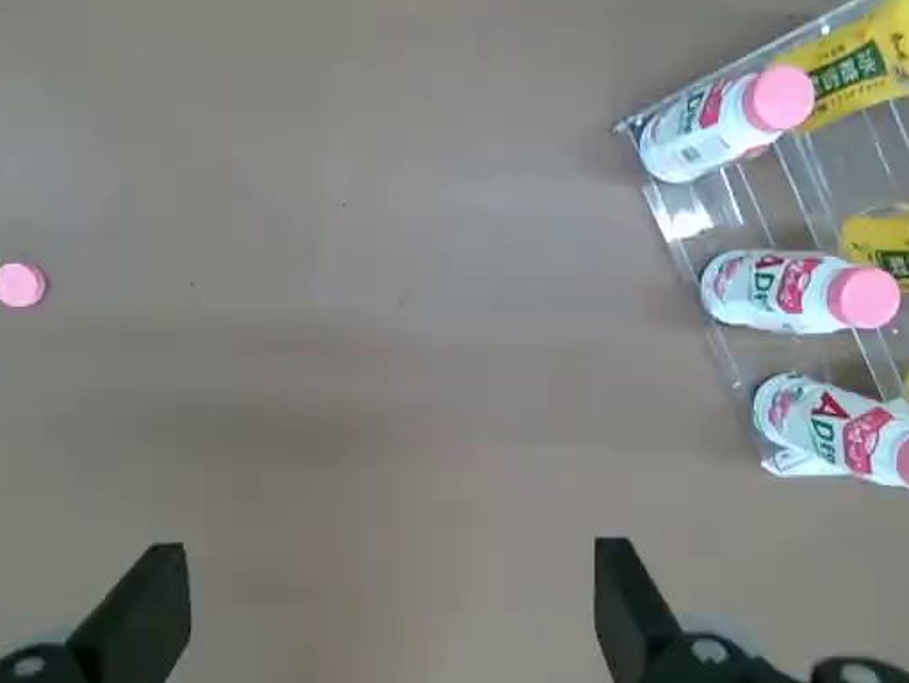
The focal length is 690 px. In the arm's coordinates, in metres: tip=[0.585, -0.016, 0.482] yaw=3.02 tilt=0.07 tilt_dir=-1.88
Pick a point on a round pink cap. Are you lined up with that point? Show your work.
Round pink cap: at (779, 95)
Spot straight below the gripper: (421, 340)
Offset right in the image ≈ 0.227 m
Offset up in the image ≈ 0.171 m
Image right, in the arm's axes = (cos(yaw), sin(yaw)) = (cos(3.02), sin(3.02)) = (-0.993, 0.121)
Image up, in the arm's axes = (-sin(yaw), cos(yaw)) = (-0.121, -0.993)
Move = offset right × image right + offset up × image up = 0.227 × (-0.993, 0.121) + 0.171 × (-0.121, -0.993) = (-0.246, -0.142) m
Target = tip + move = (0.585, -0.016) + (-0.246, -0.142) = (0.339, -0.158) m
Distance to move = √((-0.246)² + (-0.142)²) = 0.284 m
Lined up (within 0.02 m)? 0.284 ≥ 0.02, so no
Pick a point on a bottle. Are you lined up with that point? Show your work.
Bottle: at (724, 120)
Spot straight below the gripper: (421, 340)
Offset right in the image ≈ 0.208 m
Offset up in the image ≈ 0.163 m
Image right, in the arm's axes = (cos(yaw), sin(yaw)) = (cos(3.02), sin(3.02)) = (-0.993, 0.121)
Image up, in the arm's axes = (-sin(yaw), cos(yaw)) = (-0.121, -0.993)
Move = offset right × image right + offset up × image up = 0.208 × (-0.993, 0.121) + 0.163 × (-0.121, -0.993) = (-0.226, -0.137) m
Target = tip + move = (0.585, -0.016) + (-0.226, -0.137) = (0.359, -0.153) m
Distance to move = √((-0.226)² + (-0.137)²) = 0.264 m
Lined up (within 0.02 m)? 0.264 ≥ 0.02, so no
